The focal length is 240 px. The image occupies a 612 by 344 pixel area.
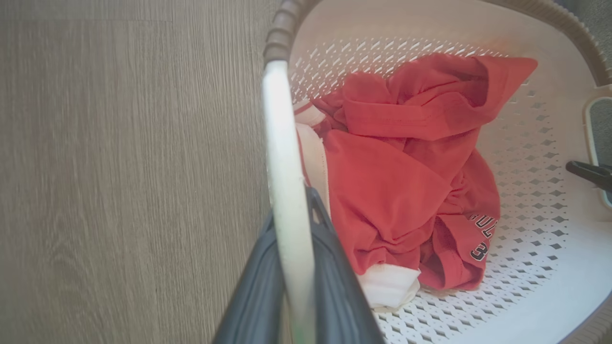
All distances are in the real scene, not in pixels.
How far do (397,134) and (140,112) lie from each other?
23.9 centimetres

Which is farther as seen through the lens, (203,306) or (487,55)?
(203,306)

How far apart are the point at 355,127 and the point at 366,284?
0.128 m

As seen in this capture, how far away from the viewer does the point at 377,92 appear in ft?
0.656

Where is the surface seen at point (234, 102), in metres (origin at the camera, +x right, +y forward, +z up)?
(-0.073, 0.243, 0.064)

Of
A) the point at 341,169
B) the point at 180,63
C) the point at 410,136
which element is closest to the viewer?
the point at 341,169

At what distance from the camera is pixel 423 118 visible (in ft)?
0.650

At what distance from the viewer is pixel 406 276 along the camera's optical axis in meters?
0.195

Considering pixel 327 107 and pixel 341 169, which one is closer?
pixel 341 169

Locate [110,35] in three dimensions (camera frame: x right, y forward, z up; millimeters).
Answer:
(-188, 218, 124)

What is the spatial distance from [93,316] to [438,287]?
326 millimetres

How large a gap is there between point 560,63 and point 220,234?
35.7 cm

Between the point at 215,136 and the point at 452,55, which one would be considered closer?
the point at 452,55

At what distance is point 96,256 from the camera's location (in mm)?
212

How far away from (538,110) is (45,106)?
0.478m

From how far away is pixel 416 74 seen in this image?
197 mm

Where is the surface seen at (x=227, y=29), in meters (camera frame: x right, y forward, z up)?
(-0.081, 0.245, 0.141)

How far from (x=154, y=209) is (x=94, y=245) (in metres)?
0.062

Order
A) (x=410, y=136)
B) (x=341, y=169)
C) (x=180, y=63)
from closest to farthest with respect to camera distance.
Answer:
(x=341, y=169)
(x=410, y=136)
(x=180, y=63)

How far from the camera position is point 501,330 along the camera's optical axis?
18.0 cm

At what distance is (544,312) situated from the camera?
0.606 ft

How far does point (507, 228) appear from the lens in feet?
0.832

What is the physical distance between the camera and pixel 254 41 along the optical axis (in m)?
0.251
